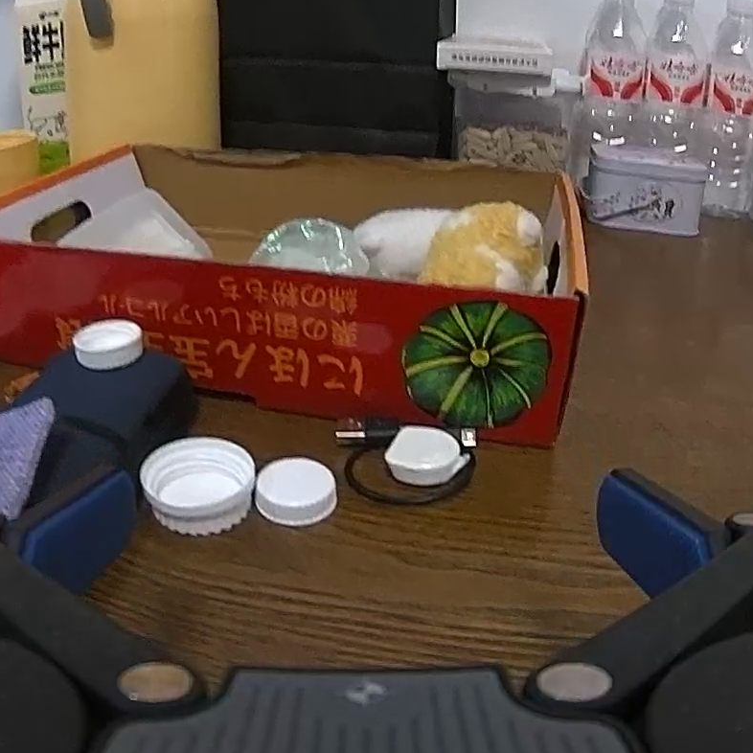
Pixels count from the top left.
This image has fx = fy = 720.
**Question:** How much is the width of the white cap near [295, 490]?
**Answer:** 0.029 metres.

**Question:** Can you tell me whether the plush toy near [491, 242] or the box near [300, 342] is closer to the camera?
**Answer:** The box.

**Question:** Along the viewing direction, how far away is the white cap near [295, 490]?
**Answer:** 0.246 metres.

